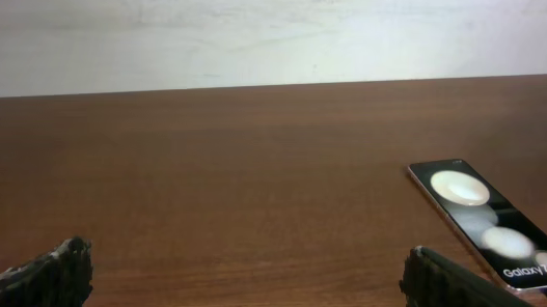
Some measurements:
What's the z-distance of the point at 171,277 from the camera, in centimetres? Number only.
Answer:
28.7
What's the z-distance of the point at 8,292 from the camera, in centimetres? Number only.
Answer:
6.2
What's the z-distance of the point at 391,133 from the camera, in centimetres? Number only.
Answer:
48.2
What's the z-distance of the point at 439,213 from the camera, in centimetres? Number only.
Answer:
35.4
